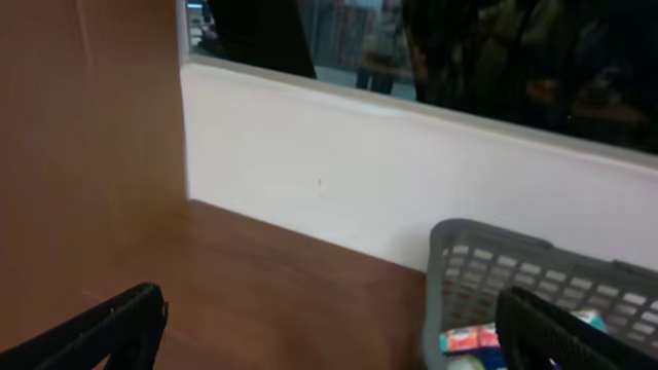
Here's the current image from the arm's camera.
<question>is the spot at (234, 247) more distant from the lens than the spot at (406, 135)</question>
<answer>yes</answer>
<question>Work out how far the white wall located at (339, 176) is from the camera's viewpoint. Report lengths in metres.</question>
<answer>about 0.750 m</answer>
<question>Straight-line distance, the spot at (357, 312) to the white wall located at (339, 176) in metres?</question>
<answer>about 0.291 m</answer>
